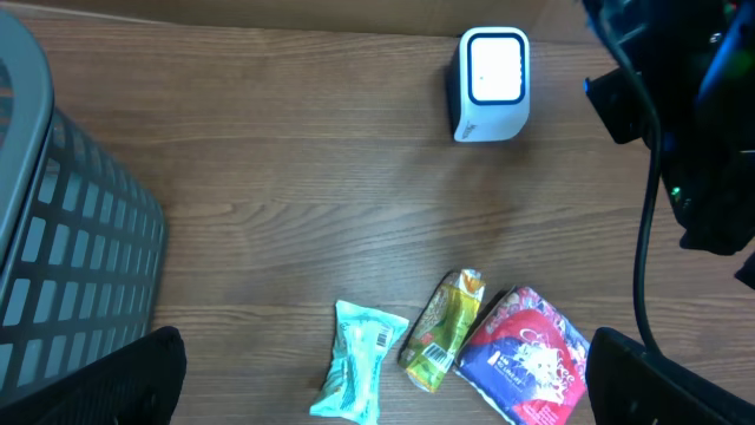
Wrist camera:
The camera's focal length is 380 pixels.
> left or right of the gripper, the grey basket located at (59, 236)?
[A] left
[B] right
[A]
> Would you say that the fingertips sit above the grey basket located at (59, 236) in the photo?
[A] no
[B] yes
[A]
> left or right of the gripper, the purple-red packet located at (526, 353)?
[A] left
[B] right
[B]
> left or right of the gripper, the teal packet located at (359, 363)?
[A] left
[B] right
[A]
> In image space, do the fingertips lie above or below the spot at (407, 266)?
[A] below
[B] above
[A]
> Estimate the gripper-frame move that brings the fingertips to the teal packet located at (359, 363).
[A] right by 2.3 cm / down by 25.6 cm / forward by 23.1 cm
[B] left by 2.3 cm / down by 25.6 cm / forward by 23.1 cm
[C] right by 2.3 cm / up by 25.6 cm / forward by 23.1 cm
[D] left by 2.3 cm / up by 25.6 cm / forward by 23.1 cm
[B]
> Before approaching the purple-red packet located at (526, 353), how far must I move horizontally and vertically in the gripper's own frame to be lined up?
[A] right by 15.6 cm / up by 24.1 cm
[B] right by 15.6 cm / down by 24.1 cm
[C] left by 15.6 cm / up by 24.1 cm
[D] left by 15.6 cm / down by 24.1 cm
[B]
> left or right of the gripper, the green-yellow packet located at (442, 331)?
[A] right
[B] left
[A]
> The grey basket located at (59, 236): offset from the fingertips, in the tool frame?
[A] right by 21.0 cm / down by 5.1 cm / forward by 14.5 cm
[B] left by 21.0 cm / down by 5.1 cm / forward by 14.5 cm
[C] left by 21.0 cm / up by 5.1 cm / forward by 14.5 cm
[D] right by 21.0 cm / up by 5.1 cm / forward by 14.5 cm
[B]
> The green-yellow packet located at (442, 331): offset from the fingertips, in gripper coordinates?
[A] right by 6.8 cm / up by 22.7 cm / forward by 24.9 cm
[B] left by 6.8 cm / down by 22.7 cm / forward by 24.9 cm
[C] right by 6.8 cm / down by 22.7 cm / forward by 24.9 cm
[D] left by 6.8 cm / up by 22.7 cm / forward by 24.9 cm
[C]
